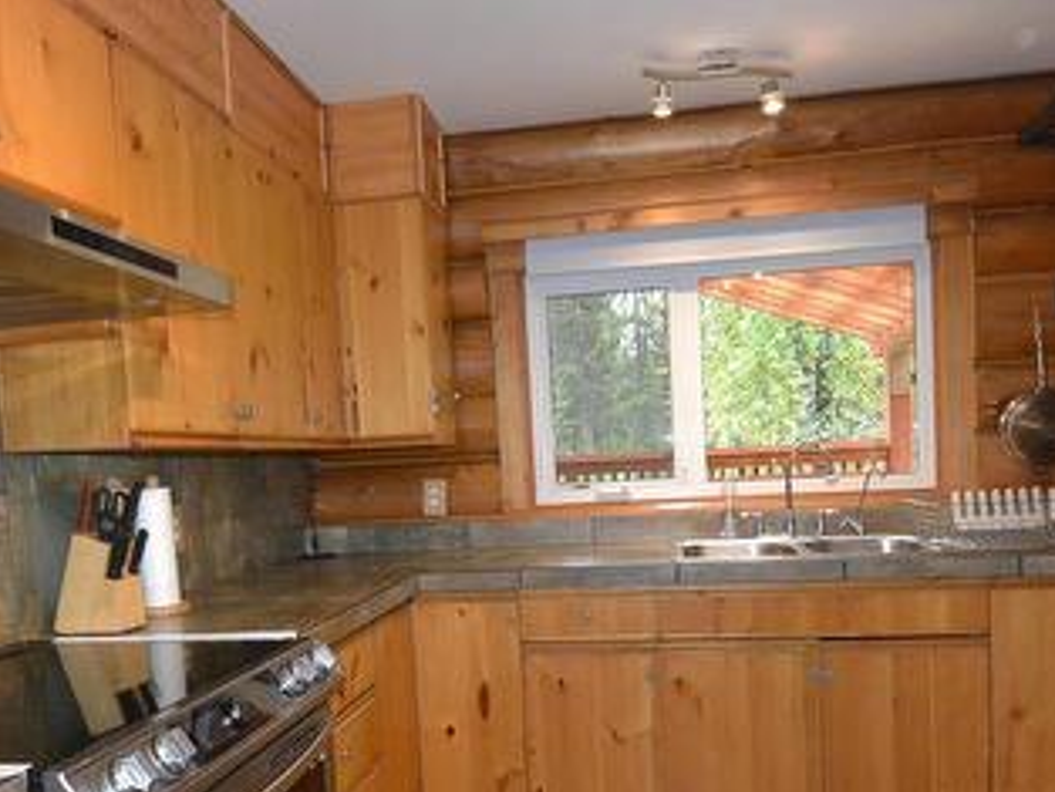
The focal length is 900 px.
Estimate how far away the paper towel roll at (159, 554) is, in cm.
216.8
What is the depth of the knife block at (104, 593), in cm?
192.9
